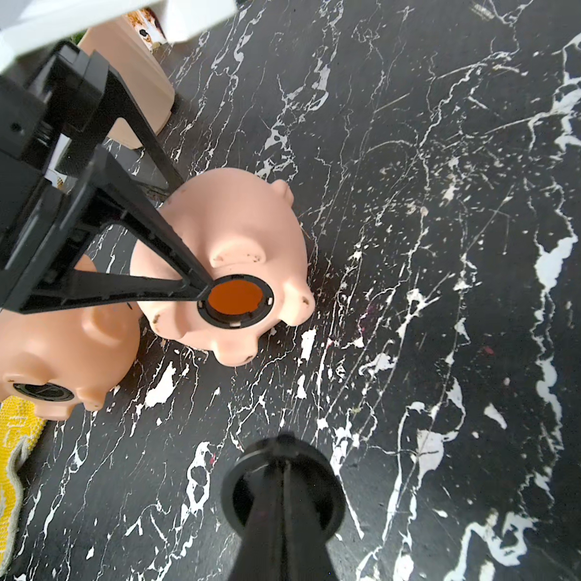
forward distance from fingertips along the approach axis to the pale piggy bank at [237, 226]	102 mm
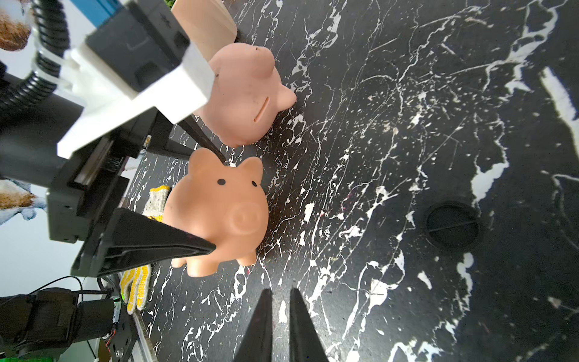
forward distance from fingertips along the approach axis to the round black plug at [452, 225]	57 mm
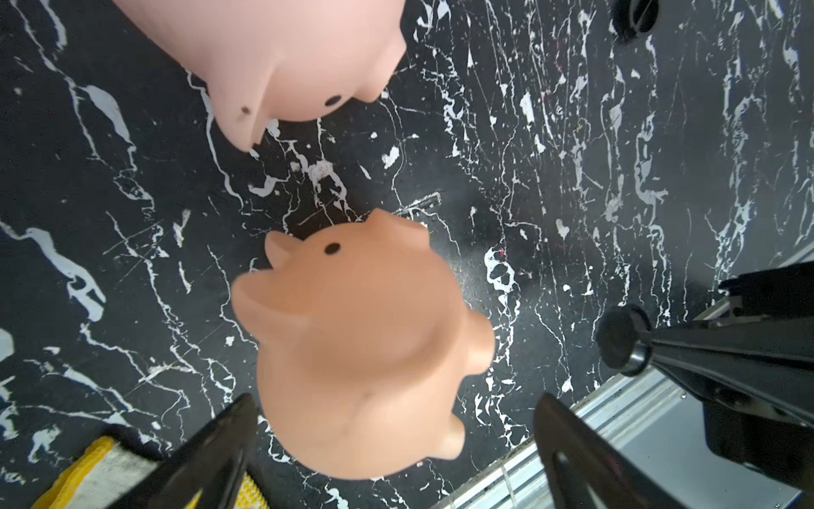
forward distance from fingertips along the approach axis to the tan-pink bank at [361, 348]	15 mm
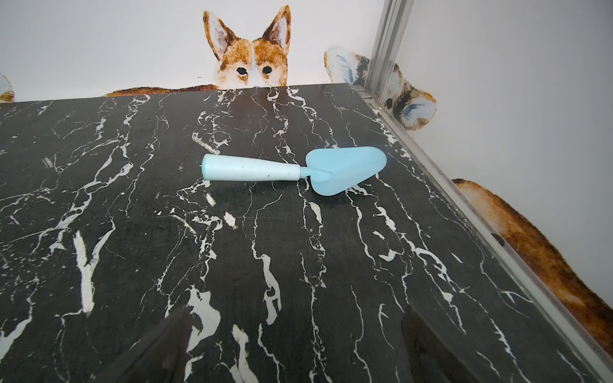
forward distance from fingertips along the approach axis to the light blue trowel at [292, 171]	160 mm
